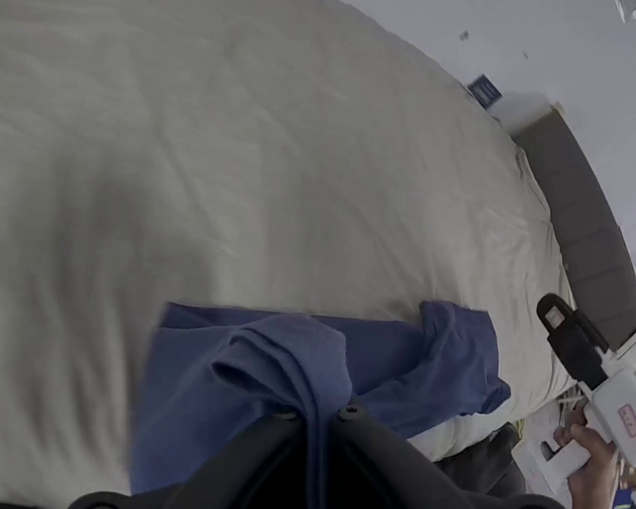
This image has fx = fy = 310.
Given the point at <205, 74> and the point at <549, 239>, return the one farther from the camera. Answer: the point at <549, 239>
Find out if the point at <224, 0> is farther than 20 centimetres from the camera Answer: yes
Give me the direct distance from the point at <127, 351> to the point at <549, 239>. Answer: approx. 126.2 centimetres
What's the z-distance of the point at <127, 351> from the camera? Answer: approx. 18.2 centimetres
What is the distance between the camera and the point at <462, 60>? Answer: approx. 101.2 centimetres
